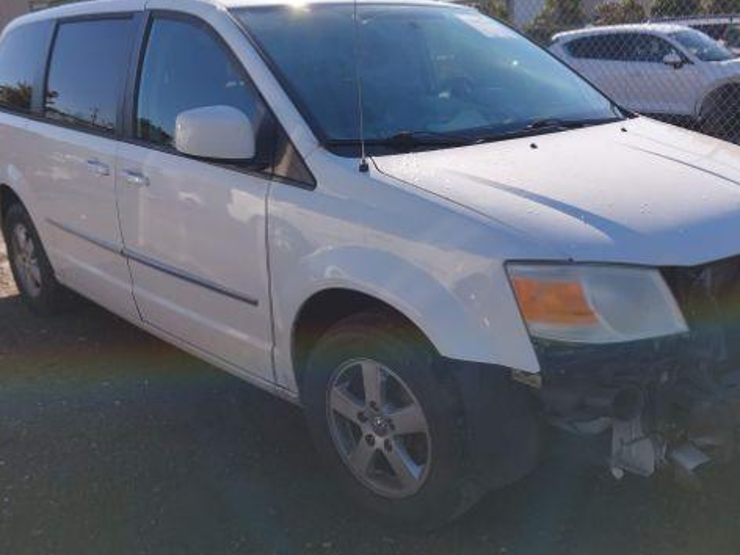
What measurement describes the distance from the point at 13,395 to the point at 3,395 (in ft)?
0.18

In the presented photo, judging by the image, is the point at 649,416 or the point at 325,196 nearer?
the point at 649,416

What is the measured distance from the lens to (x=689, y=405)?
235 cm

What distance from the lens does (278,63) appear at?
316 centimetres

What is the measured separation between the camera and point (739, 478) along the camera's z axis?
10.3ft

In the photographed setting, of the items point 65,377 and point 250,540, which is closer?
point 250,540

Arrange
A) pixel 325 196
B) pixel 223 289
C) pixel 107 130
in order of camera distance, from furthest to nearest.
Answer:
pixel 107 130, pixel 223 289, pixel 325 196

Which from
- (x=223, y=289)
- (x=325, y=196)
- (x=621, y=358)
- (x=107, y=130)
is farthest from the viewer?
(x=107, y=130)

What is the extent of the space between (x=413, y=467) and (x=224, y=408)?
4.75ft

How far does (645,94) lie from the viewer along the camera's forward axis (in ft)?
39.4

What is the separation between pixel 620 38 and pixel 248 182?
33.9 ft

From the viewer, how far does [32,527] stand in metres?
3.14

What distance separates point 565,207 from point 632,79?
1051cm

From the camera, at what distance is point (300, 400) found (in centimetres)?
318

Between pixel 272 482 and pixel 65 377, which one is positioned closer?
pixel 272 482

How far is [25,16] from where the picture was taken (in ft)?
17.1

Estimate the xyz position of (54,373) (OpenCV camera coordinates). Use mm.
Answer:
(-1726, 526, 4542)

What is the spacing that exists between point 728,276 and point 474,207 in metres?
0.85

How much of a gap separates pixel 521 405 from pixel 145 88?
2308 mm

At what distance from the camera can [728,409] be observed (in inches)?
93.2

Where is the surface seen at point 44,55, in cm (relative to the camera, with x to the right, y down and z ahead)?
(-186, -127, 472)

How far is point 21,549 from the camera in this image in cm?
301

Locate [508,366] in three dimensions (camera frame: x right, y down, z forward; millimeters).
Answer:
(407, 259, 2404)
